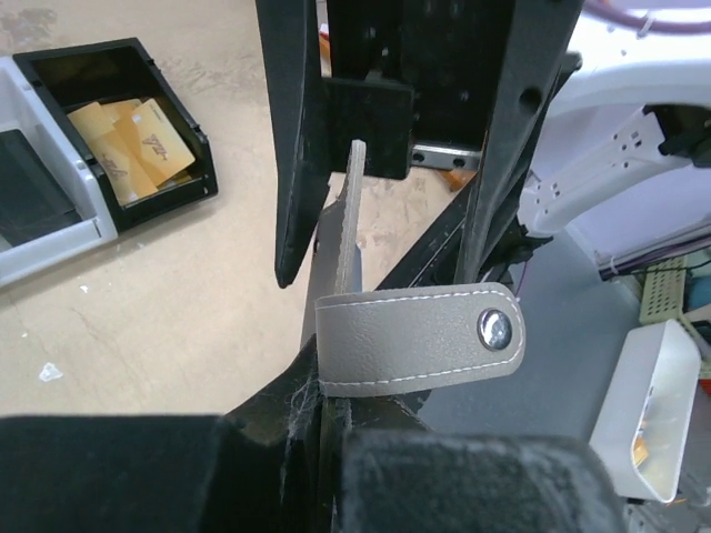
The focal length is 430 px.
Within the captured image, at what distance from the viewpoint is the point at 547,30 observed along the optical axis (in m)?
0.14

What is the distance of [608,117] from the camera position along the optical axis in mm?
742

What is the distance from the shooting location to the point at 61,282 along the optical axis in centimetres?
42.5

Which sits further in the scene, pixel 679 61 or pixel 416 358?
pixel 679 61

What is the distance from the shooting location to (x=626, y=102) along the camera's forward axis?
32.0 centimetres

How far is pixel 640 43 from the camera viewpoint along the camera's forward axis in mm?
292

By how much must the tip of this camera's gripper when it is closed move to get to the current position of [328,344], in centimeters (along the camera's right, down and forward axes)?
(0.1, -0.9, -5.6)

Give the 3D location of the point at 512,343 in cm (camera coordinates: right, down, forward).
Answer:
(3.3, 1.6, 9.5)

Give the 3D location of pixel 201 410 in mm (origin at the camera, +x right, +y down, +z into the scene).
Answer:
(-167, 146, 450)

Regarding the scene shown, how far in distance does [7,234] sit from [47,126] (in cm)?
10.7

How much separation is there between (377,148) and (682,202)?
0.78 metres

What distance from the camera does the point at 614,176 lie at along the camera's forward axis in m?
0.46

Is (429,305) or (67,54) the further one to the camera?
(67,54)

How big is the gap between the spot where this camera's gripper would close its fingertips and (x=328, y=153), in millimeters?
102

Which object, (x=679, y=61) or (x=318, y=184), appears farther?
(x=679, y=61)

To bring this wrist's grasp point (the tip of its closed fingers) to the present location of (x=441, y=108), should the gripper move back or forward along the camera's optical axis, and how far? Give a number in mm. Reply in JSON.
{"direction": "forward", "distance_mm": 44}

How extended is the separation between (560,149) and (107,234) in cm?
77.4

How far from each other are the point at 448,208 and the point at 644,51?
1.469 ft

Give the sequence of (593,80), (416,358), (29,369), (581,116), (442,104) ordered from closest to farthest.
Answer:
(416,358) < (442,104) < (593,80) < (29,369) < (581,116)

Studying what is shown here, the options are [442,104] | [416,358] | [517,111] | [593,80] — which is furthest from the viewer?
[593,80]

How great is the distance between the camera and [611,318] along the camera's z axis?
0.85 metres

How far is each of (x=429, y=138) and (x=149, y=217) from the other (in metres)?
0.36

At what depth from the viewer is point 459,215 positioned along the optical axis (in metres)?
0.74

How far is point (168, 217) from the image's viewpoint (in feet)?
1.64

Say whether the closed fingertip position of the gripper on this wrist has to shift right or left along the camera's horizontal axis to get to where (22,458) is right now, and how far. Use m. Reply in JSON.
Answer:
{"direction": "left", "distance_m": 0.017}

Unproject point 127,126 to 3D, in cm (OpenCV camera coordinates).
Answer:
(-26.0, -16.0, 47.6)

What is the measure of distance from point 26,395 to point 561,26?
47.9 cm
